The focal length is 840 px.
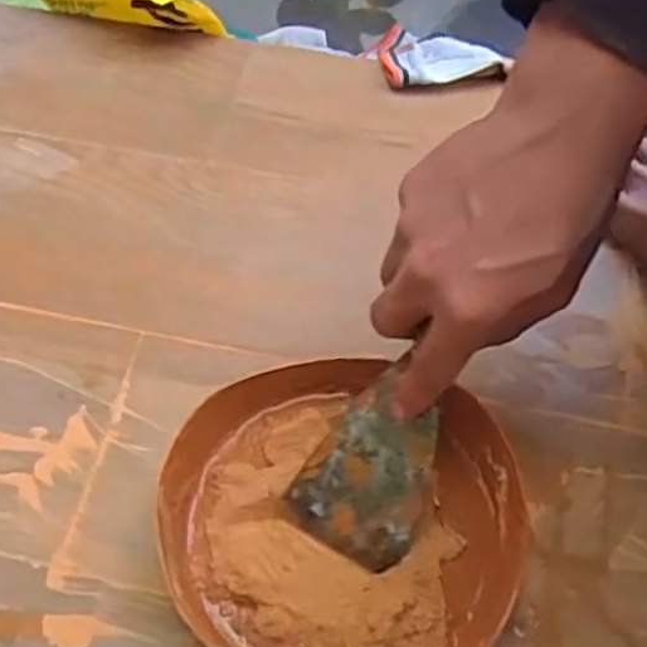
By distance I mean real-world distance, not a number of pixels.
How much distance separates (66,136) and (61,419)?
0.239 meters

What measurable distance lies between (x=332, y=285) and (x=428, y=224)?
21.4cm

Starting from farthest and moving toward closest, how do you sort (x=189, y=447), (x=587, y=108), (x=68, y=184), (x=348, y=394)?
(x=68, y=184)
(x=348, y=394)
(x=189, y=447)
(x=587, y=108)

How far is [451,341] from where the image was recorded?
1.189ft

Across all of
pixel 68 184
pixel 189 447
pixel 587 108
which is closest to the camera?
pixel 587 108

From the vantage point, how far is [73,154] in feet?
2.023

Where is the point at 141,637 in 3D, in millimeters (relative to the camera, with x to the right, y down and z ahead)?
(-93, 158, 440)

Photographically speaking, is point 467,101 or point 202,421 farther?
point 467,101

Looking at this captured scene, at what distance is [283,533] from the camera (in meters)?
0.459

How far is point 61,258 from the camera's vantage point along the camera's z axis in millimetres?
564

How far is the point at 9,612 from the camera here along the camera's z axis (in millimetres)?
443

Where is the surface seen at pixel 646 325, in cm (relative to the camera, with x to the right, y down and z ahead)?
(20.8, 0.0, 55.7)

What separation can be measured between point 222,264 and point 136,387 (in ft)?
0.351

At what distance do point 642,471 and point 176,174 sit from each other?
366 mm

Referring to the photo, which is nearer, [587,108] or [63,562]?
[587,108]

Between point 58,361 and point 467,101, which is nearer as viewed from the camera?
point 58,361

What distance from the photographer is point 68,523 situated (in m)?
0.469

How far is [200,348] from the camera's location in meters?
0.534

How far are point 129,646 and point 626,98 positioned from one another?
0.349 m

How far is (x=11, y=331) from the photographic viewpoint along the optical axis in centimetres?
53.2

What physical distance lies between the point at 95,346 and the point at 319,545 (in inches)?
7.43

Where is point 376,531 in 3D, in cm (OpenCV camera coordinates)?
(2.7, 10.5, 44.3)

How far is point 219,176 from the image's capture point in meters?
0.610
